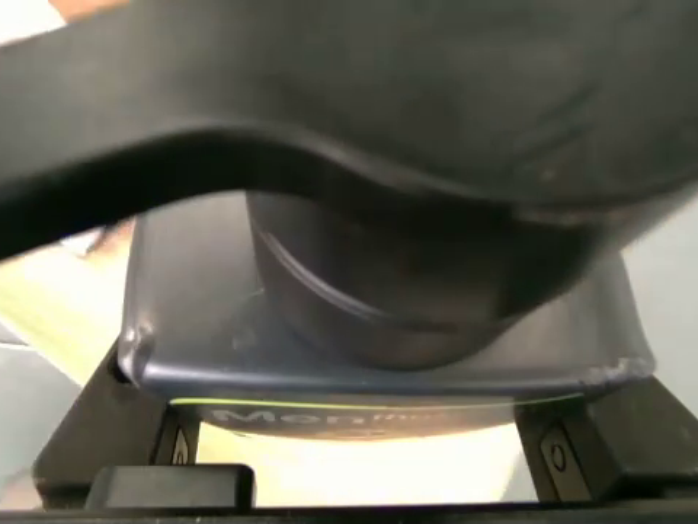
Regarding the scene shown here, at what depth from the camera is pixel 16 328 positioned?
0.406 metres

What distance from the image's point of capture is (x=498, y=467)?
17.56 inches

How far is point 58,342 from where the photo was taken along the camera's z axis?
0.402m

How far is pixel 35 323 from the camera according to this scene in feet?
1.333

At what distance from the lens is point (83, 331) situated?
0.408 meters
